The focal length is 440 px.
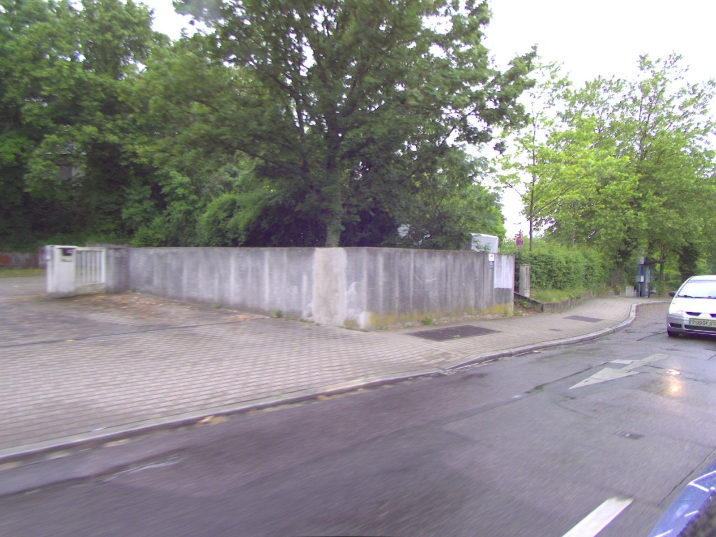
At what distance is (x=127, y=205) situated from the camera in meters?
25.6

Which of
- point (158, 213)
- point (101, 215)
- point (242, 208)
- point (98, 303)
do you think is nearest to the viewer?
point (98, 303)

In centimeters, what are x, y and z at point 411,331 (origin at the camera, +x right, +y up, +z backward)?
(114, -130, -957)

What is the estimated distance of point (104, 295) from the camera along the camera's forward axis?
10964 millimetres

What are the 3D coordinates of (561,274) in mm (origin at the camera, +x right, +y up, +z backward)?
(8523, -259, -18844)

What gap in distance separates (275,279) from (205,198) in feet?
50.6

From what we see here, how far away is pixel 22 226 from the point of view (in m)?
27.5

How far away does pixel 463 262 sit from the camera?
1169 centimetres

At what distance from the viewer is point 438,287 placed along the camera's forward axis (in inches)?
434

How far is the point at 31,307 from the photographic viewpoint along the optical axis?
8.84 metres

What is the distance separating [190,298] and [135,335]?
3.55 meters

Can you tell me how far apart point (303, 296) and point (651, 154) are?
3285 cm

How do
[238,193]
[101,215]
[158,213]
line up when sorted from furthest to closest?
[158,213], [101,215], [238,193]

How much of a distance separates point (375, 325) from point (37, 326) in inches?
248

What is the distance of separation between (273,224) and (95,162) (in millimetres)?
13368

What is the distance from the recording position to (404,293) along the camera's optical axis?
10212mm

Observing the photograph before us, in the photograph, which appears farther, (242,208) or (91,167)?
(91,167)

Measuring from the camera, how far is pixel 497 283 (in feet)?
41.7

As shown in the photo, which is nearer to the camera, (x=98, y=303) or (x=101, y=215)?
(x=98, y=303)

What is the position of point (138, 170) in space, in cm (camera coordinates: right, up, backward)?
(-1470, 629, -2932)

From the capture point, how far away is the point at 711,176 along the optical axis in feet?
91.4

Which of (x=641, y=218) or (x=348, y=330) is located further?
(x=641, y=218)

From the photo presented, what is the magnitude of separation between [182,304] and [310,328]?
12.3 feet
